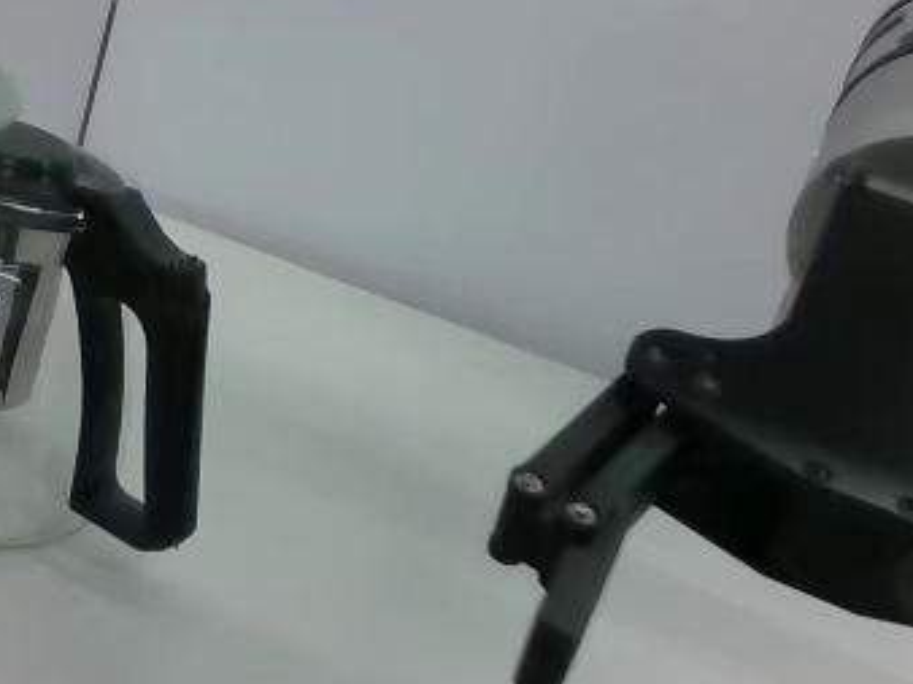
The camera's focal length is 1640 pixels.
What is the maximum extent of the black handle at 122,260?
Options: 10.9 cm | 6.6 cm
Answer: 10.9 cm
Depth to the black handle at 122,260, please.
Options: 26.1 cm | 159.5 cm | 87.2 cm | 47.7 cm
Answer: 47.7 cm
